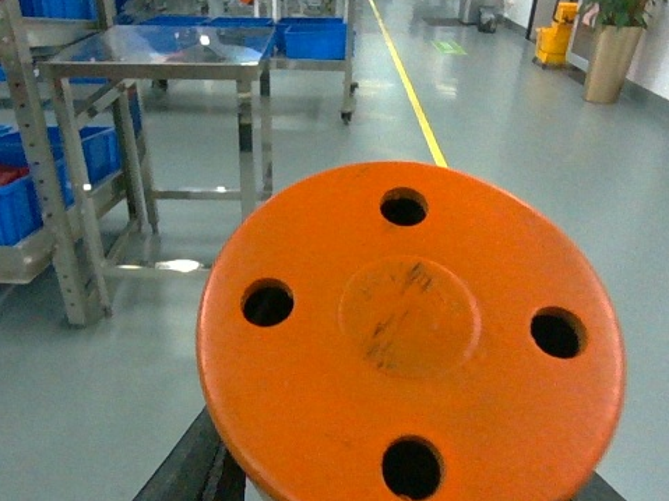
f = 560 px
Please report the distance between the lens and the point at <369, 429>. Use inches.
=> 2.5
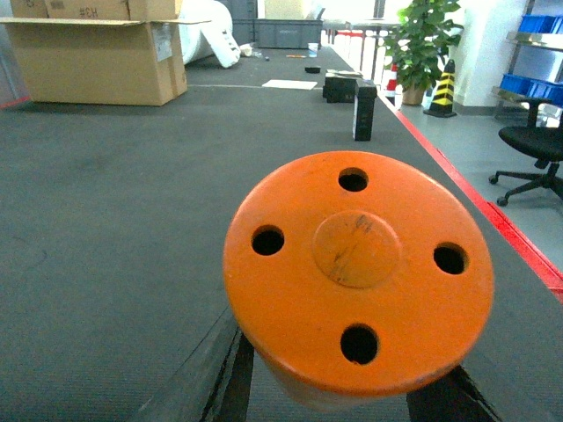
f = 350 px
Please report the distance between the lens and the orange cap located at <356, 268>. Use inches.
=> 2.5
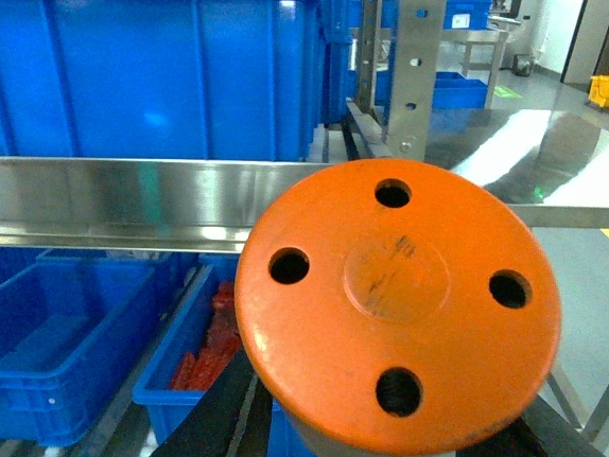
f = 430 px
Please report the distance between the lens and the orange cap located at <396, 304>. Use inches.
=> 2.5
